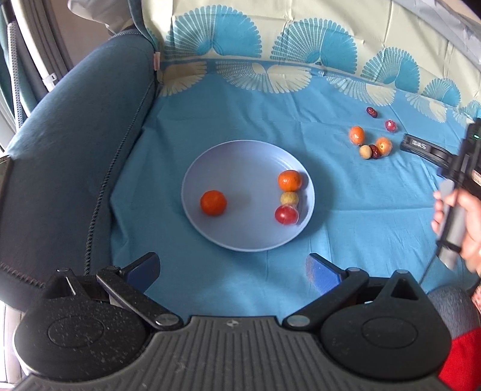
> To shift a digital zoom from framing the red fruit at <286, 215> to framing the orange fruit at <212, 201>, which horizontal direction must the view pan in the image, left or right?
Left
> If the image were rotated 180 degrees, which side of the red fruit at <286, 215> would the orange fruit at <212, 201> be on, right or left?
Right
